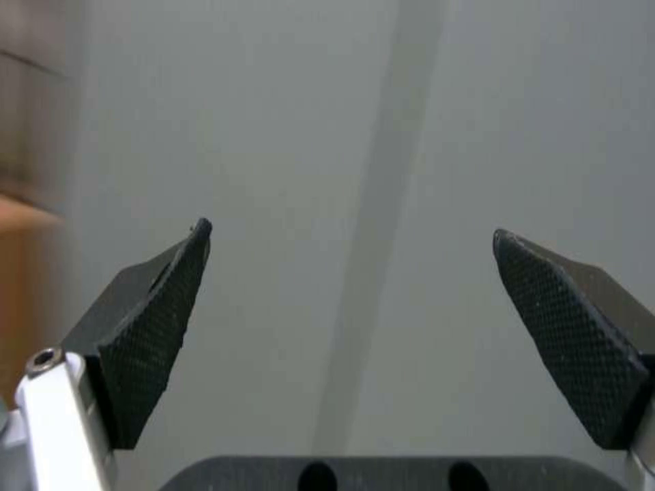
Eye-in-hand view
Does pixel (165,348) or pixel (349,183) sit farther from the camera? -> pixel (349,183)
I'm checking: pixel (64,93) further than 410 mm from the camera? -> yes
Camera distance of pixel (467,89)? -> about 416 mm
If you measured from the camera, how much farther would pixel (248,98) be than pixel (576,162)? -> about 73 mm
